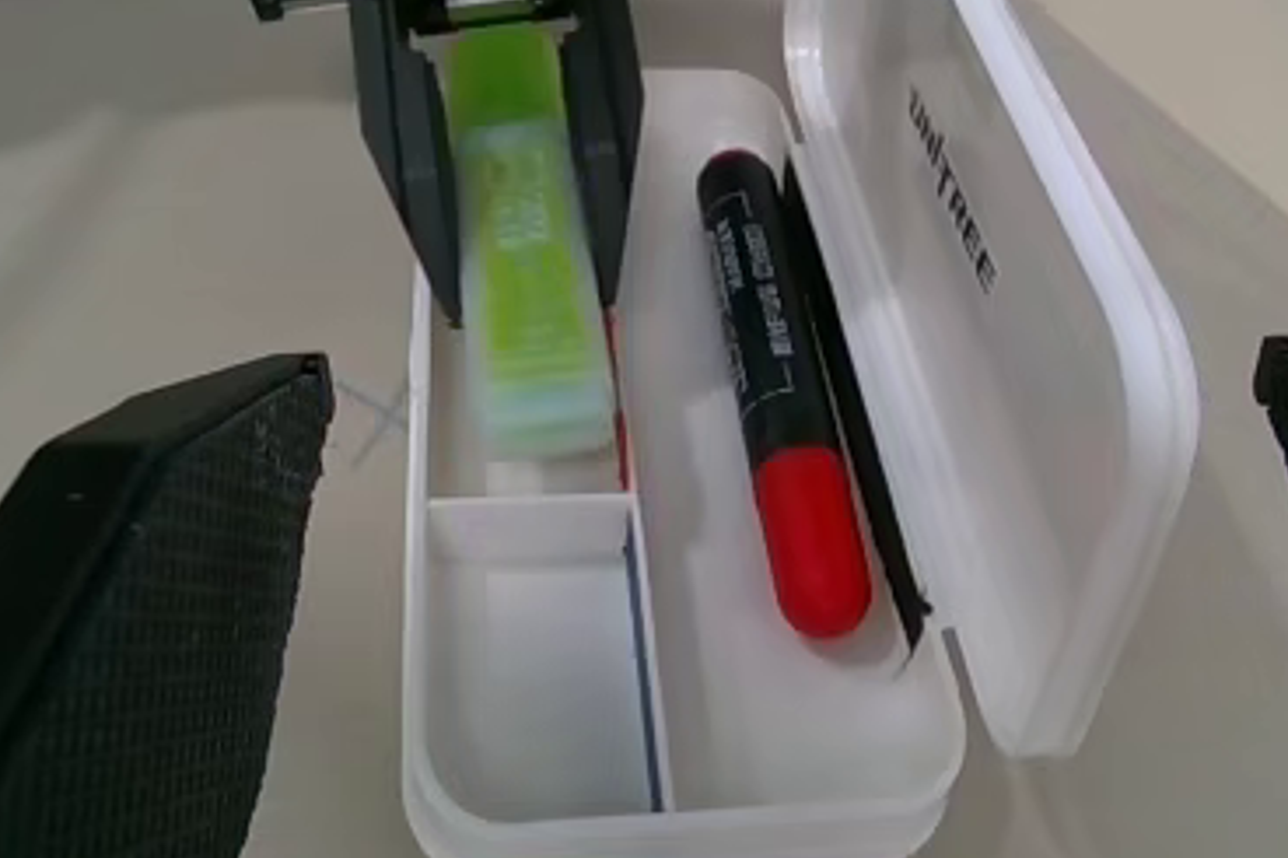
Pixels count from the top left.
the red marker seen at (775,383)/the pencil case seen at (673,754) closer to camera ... The pencil case
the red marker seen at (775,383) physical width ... 1.6 cm
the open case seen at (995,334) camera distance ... 20.7 cm
